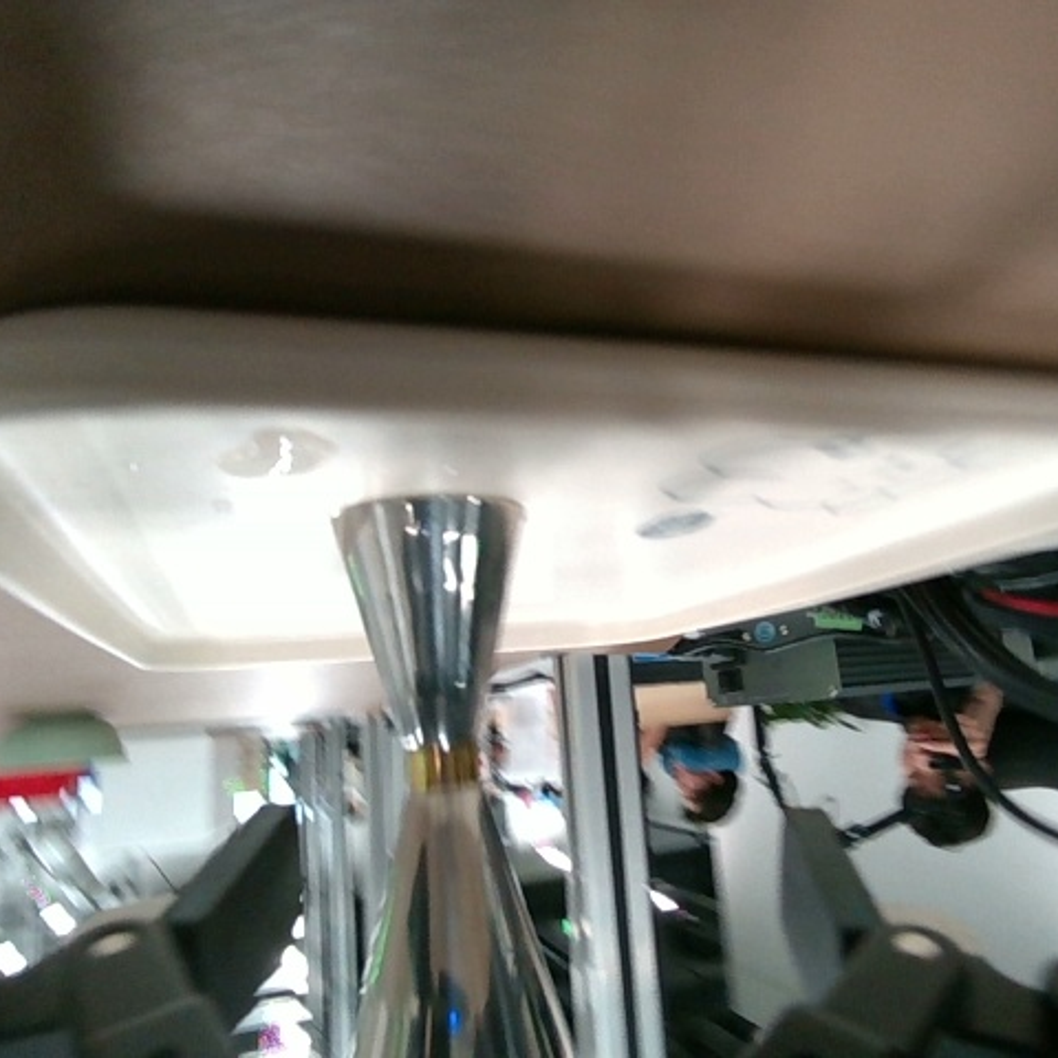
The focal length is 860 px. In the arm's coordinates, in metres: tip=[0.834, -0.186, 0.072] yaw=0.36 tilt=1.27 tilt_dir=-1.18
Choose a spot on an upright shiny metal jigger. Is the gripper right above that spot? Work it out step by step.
Upright shiny metal jigger: pixel (430, 640)
Where the gripper would land: (541, 861)
Error right in the picture ≈ -0.017 m
Error up in the picture ≈ 0.002 m
Picture right, in the arm's axes = (cos(yaw), sin(yaw)) = (cos(0.36), sin(0.36)) = (0.936, 0.352)
Picture up, in the arm's axes = (-sin(yaw), cos(yaw)) = (-0.352, 0.936)
Move = error right · picture right + error up · picture up = -0.017 · (0.936, 0.352) + 0.002 · (-0.352, 0.936) = (-0.017, -0.004) m
New position = tip + move = (0.834, -0.186) + (-0.017, -0.004) = (0.817, -0.190) m
Length of the move = √((-0.017)² + (-0.004)²) = 0.017 m
Lined up (within 0.02 m)? 0.017 < 0.02, so yes
